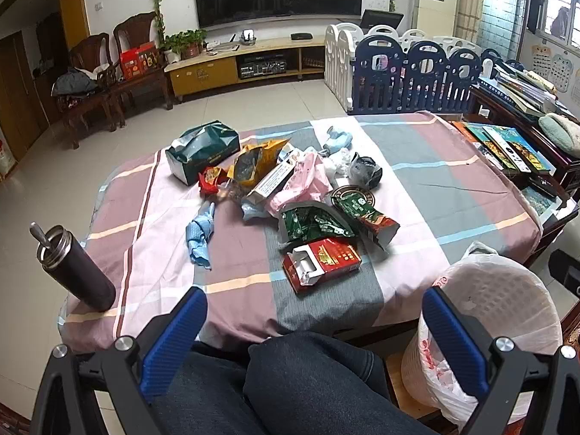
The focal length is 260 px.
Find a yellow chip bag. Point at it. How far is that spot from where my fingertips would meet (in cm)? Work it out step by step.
Where the fingertips would meet: at (312, 283), depth ≈ 13.1 cm
Yellow chip bag: at (256, 160), depth ≈ 44.5 cm
Forward = object depth − fingertip depth = 44.5 − 13.1 = 31.4 cm
Right of the fingertips ≈ -9.9 cm
Down from the fingertips ≈ -12.9 cm
Total distance = √(forward² + right² + down²) = √(31.4² + (-9.9)² + (-12.9)²) = 35.4 cm
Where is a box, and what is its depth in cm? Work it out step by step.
Pixel: (313, 263)
Edges: (286, 275), (353, 247)
Size in pixels = √((353 − 286)² + (275 − 247)²) = 73 px
Physical size ≈ 10.8 cm
Depth = focal length × physical size / size in pixels = 260 × 10.8 / 73 = 38.5 cm
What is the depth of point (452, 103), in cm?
180.3
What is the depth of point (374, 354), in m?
0.316
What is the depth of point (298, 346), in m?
0.262
